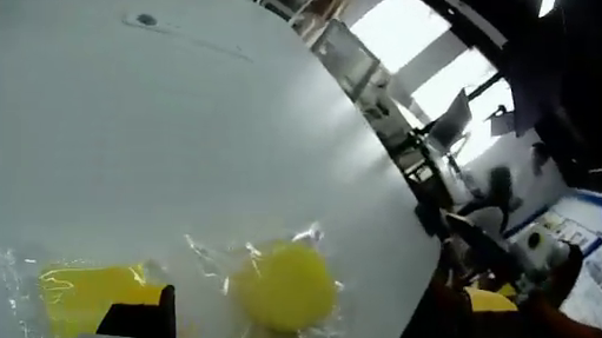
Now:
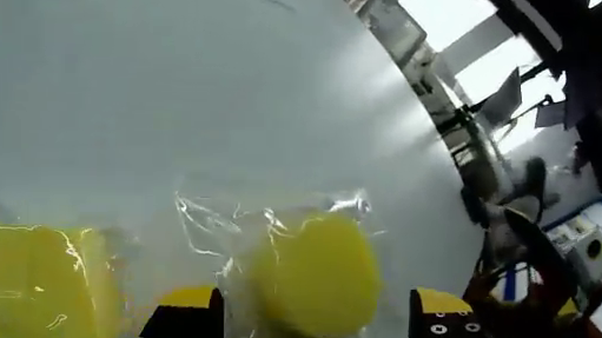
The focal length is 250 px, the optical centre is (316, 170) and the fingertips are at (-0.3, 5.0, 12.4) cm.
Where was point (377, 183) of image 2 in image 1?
[338, 207]
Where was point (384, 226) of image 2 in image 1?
[334, 249]
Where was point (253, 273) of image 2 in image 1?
[244, 288]
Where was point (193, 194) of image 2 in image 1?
[197, 236]
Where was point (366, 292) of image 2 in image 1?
[322, 298]
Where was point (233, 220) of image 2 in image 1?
[227, 252]
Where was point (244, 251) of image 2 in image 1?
[236, 273]
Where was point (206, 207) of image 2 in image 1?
[207, 244]
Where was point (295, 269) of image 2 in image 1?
[271, 284]
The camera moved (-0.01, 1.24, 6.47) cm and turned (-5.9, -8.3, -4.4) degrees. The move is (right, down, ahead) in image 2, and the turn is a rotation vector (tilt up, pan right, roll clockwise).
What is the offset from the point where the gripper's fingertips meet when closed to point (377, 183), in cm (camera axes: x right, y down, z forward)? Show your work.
Match in image 1: (338, 207)
Lens distortion: too large to triangulate
Estimated depth: about 27.4 cm
Right of the camera = (x - centre x) * depth / focal length = (377 - 316) * 27.4 / 250 = 6.7 cm
Down from the camera = (y - centre y) * depth / focal length = (183 - 170) * 27.4 / 250 = 1.4 cm
Offset = (right, down, depth) - fingertips = (6.7, 1.4, 27.4) - (-0.3, 5.0, 12.4) = (7.0, -3.6, 15.0) cm
Between the fingers? no
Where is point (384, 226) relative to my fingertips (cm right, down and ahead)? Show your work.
Match in image 1: (334, 249)
Lens distortion: too large to triangulate
Estimated depth: about 24.5 cm
Right of the camera: about 7.0 cm
Down from the camera: about 5.7 cm
Offset = (right, down, depth) - fingertips = (7.0, 5.7, 24.5) - (-0.3, 5.0, 12.4) = (7.3, 0.7, 12.1) cm
Between the fingers? no
